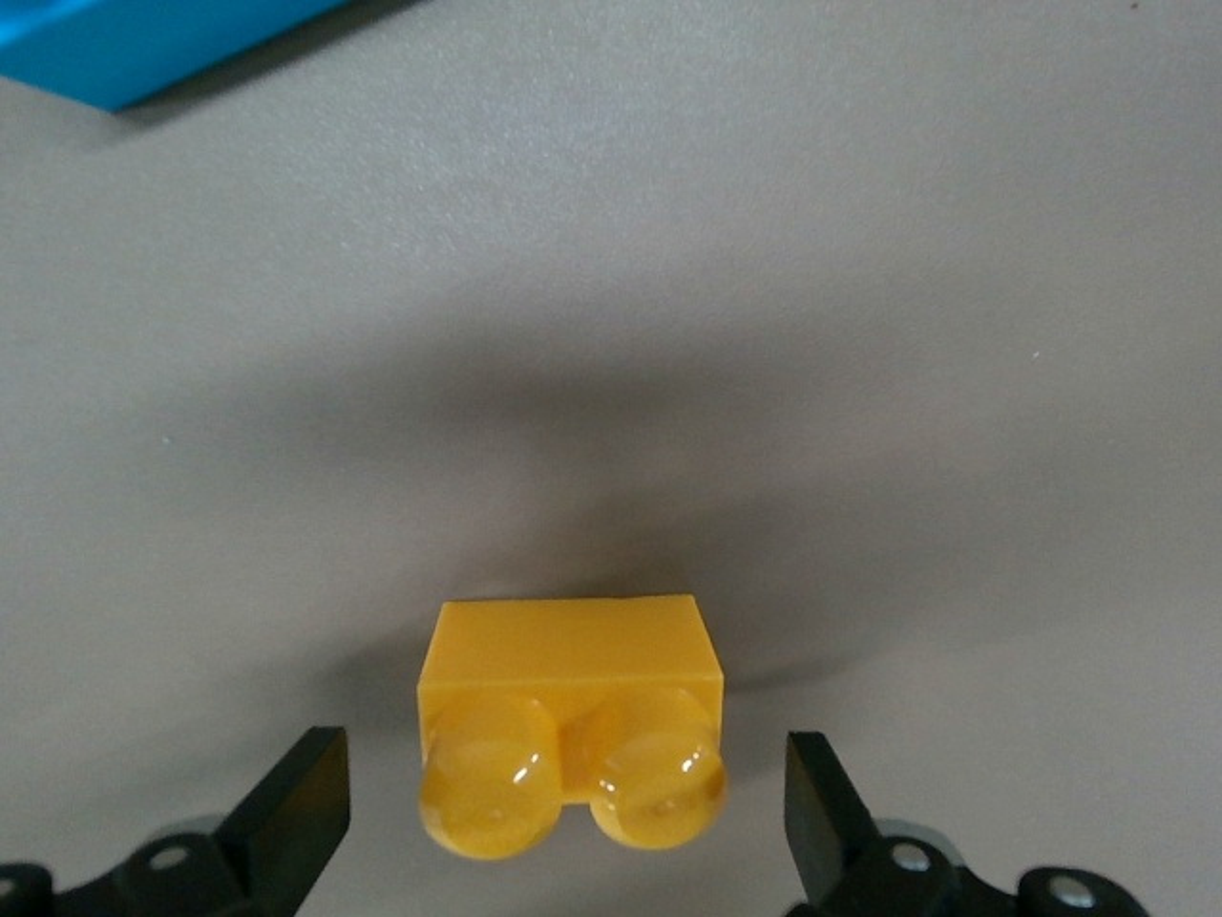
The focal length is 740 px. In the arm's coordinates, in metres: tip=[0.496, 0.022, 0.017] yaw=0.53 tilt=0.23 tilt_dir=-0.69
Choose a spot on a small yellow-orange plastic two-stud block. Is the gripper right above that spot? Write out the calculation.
Small yellow-orange plastic two-stud block: pixel (569, 721)
Going straight down, the gripper lands at: (570, 746)
Offset right in the image ≈ 0.000 m
Offset up in the image ≈ 0.014 m
Image right, in the arm's axes = (cos(yaw), sin(yaw)) = (cos(0.53), sin(0.53)) = (0.863, 0.506)
Image up, in the arm's axes = (-sin(yaw), cos(yaw)) = (-0.506, 0.863)
Move = offset right × image right + offset up × image up = 0.000 × (0.863, 0.506) + 0.014 × (-0.506, 0.863) = (-0.007, 0.012) m
Goal = tip + move = (0.496, 0.022) + (-0.007, 0.012) = (0.489, 0.034) m
Length of the move = √((-0.007)² + 0.012²) = 0.014 m
Lined up (within 0.02 m)? 0.014 < 0.02, so yes
